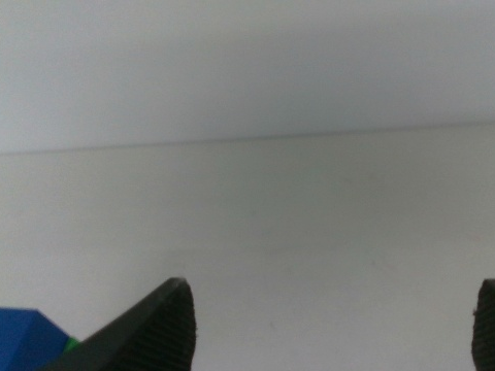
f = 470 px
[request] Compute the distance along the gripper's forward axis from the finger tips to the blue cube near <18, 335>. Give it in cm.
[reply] about 19.9 cm
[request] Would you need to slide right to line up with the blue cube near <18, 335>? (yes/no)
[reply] no
